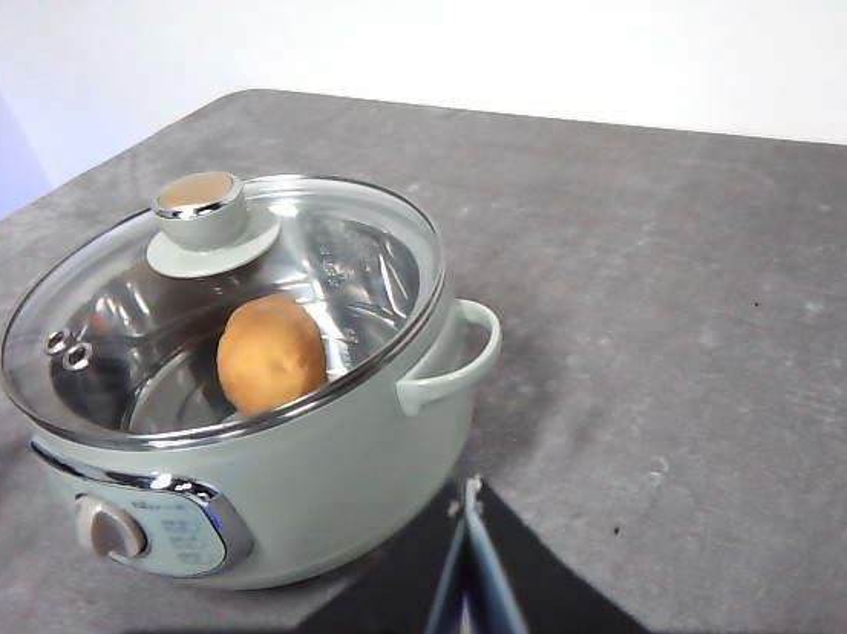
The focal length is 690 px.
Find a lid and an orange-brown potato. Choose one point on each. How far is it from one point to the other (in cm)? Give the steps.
Lid: pixel (109, 343), depth ≈ 41.4 cm
Orange-brown potato: pixel (268, 351), depth ≈ 39.3 cm
Offset across the image ≈ 10.1 cm
Depth offset = 41.4 - 39.3 = 2.1 cm
Total distance = √(offset across the image² + depth offset²) = √(10.1² + 2.1²) = 10.3 cm
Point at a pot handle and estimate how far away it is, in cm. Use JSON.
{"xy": [415, 391], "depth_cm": 33.5}
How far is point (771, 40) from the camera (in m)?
0.674
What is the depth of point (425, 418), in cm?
36.1
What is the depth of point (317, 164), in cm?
80.9
